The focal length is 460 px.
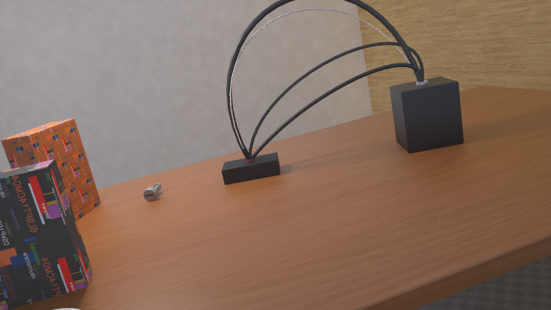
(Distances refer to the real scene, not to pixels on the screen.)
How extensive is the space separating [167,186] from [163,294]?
52.0 centimetres

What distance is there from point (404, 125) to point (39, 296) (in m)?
0.75

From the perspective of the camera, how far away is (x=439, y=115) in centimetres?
97.9

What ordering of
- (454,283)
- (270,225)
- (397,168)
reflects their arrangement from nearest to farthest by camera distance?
1. (454,283)
2. (270,225)
3. (397,168)

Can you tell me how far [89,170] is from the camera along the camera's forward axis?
107.0 cm

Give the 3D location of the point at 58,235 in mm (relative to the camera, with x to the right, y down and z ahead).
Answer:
(-315, 116, 667)

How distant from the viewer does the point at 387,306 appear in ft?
1.73

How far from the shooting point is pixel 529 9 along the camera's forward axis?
2.51m

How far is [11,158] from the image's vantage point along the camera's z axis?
925mm

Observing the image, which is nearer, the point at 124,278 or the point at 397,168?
the point at 124,278

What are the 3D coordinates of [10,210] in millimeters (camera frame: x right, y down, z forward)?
(-371, 77, 644)

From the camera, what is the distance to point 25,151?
91.3 centimetres

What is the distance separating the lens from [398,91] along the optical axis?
3.251ft

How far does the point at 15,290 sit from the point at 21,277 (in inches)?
0.86

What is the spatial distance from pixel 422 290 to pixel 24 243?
0.55 meters

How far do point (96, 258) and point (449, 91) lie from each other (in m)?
0.76

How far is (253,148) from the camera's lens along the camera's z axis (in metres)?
1.32

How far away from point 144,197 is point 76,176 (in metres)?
0.16

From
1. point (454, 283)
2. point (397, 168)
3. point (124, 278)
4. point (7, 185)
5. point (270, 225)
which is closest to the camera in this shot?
point (454, 283)

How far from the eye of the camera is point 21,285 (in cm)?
67.0

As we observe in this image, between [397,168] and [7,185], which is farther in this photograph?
[397,168]

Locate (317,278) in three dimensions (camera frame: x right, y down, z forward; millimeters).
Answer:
(54, 159, 590)
